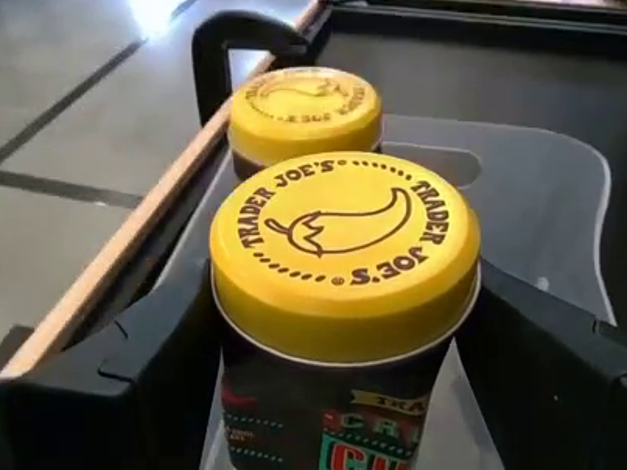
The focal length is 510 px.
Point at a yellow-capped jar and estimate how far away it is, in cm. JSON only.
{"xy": [305, 109], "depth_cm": 15.1}
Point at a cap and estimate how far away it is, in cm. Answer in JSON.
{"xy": [347, 231], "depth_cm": 8.6}
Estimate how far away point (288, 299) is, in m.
0.076
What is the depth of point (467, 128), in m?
0.202
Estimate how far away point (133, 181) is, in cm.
163.5
